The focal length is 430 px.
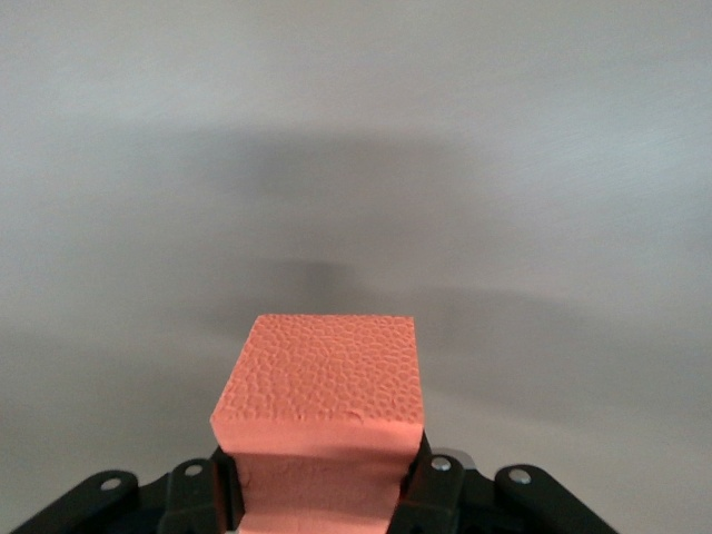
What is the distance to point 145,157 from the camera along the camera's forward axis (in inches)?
10.55

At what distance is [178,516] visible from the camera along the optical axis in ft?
0.29

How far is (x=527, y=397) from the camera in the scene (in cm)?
25.5

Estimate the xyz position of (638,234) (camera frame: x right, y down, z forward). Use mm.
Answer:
(145, -18, 221)

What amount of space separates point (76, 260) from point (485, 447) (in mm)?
302

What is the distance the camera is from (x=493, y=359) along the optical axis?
0.25 meters

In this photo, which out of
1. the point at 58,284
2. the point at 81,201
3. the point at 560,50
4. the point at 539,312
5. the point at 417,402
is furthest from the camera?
the point at 58,284

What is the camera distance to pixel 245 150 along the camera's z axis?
254mm

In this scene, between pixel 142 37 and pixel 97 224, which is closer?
pixel 142 37

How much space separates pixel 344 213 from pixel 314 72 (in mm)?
78

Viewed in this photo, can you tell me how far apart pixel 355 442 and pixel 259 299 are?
6.68 inches

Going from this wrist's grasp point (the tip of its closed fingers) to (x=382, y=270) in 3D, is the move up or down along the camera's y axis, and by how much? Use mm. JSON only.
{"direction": "up", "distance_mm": 58}

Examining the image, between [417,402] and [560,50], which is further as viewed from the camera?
[560,50]

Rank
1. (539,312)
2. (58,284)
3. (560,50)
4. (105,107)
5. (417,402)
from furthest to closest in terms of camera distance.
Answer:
1. (58,284)
2. (105,107)
3. (539,312)
4. (560,50)
5. (417,402)

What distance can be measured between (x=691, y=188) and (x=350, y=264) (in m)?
0.18

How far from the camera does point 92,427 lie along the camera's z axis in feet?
1.10

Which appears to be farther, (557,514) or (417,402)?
(417,402)

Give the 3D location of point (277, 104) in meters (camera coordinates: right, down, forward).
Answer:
(-0.046, -0.093, 0.243)

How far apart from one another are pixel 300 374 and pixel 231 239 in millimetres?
158

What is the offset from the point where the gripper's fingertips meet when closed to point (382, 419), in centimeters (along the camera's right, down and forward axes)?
(1.7, -1.8, -4.5)

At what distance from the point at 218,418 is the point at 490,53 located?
20.6 centimetres

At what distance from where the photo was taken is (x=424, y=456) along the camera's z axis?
0.12 meters

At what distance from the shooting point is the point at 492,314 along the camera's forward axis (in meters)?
0.25

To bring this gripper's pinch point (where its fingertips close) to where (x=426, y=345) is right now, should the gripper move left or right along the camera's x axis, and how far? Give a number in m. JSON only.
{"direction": "right", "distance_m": 0.052}

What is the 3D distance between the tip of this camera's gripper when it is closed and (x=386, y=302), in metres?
0.11

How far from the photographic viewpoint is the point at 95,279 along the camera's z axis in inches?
11.76

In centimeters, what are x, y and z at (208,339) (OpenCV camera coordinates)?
(-10.2, 4.8, 29.2)
